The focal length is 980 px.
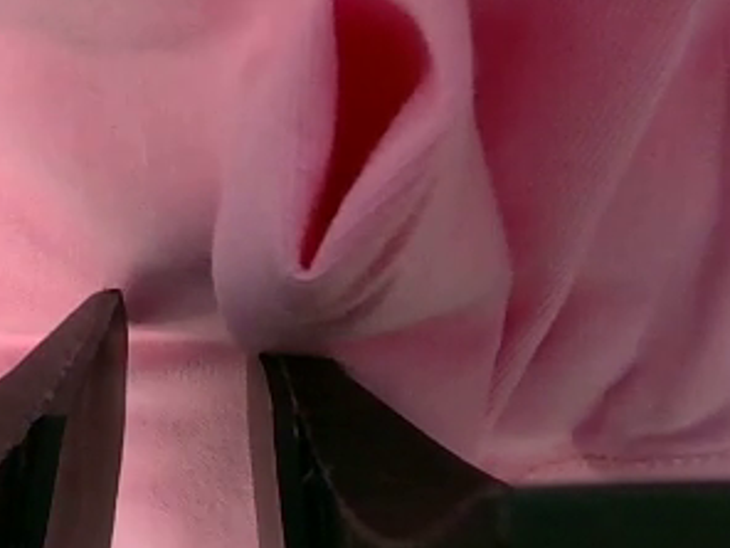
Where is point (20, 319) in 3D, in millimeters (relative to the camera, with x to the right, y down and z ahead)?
(-59, 8, 163)

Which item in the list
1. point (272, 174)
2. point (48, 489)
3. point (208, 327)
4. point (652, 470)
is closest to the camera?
point (48, 489)

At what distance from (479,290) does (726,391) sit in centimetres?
5.6

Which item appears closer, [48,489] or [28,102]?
[48,489]

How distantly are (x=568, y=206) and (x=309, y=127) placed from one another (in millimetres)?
43

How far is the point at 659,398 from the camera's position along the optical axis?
17.4 centimetres

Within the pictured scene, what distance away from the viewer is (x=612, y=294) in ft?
0.525

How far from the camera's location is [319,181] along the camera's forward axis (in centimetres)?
12.6

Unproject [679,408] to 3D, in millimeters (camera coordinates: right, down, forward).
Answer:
(52, 22, 175)

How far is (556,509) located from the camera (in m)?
0.035

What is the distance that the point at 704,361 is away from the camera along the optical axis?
16.9 cm

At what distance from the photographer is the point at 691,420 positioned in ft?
0.578

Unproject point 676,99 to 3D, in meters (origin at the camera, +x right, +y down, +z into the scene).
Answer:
(0.044, -0.025, 0.145)

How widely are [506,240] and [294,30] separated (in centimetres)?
4.7

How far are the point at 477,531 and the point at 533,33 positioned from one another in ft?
0.357

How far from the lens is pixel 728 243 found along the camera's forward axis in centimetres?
16.0

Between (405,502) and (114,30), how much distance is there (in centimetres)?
8.3

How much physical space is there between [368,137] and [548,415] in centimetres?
6.6

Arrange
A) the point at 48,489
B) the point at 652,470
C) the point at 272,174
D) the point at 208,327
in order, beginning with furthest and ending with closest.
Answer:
the point at 652,470 > the point at 208,327 > the point at 272,174 > the point at 48,489

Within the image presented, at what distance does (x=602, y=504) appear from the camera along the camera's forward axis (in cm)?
3.5

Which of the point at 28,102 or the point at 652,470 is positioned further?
the point at 652,470

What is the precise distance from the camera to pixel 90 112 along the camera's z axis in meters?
0.136
